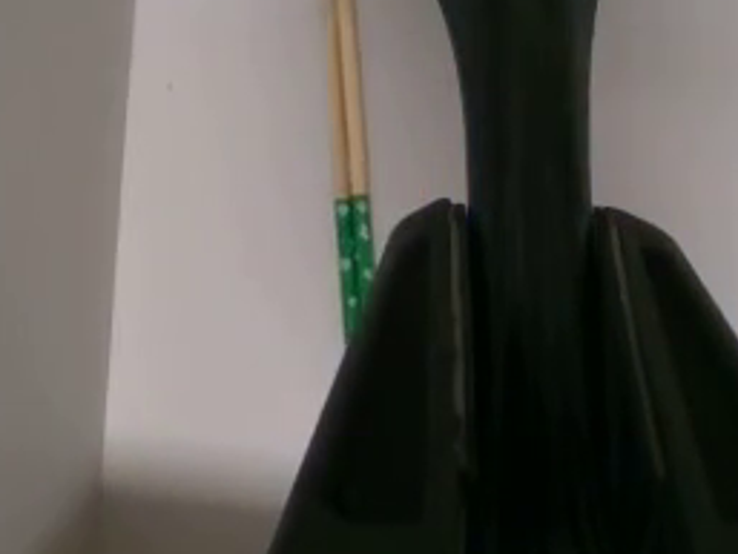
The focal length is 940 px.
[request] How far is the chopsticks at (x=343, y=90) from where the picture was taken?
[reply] 37.1 centimetres
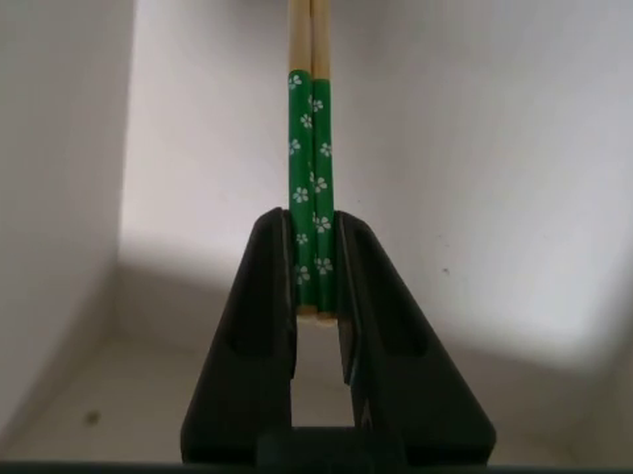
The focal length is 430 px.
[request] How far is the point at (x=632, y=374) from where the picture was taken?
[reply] 26.9 centimetres
